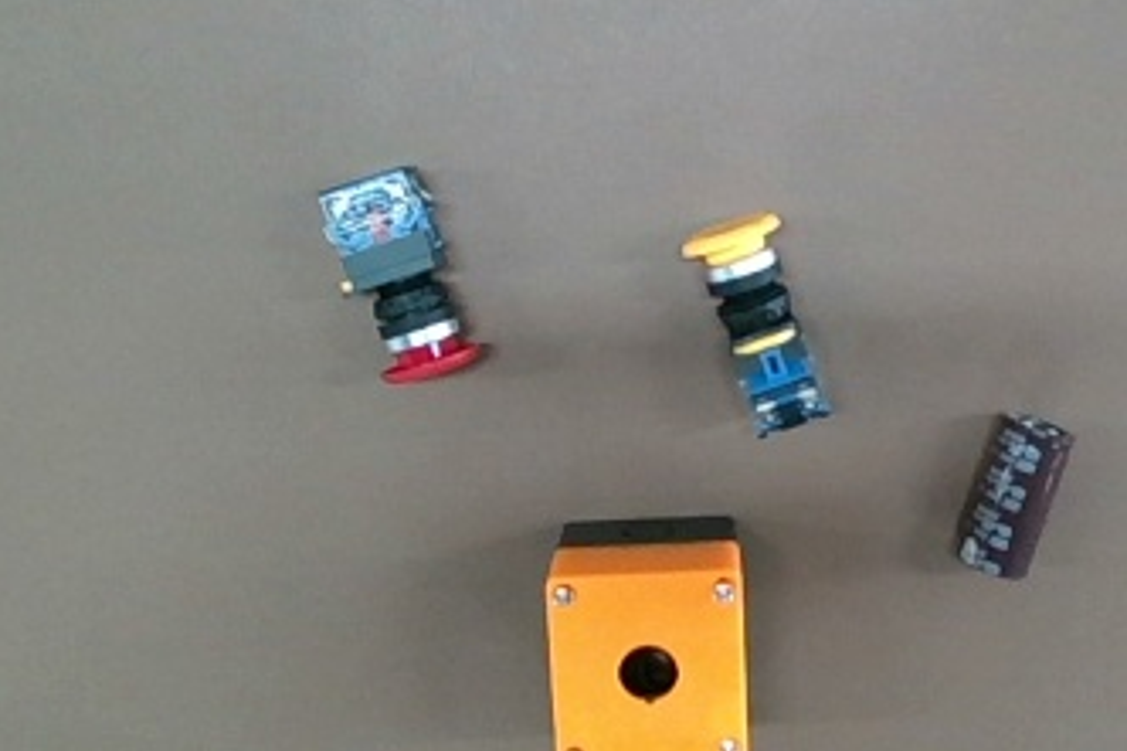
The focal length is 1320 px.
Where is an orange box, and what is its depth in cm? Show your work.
Location: (643, 592)
Edges: (550, 649), (743, 640)
Span in pixels = √((743 - 550)² + (649 - 640)²) = 193 px
True span ≈ 7.1 cm
Distance = focal length × true span / span in pixels = 1320 × 7.1 / 193 = 48.6 cm
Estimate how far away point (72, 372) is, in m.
0.52
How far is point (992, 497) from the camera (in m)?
0.53
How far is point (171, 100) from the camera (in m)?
0.50
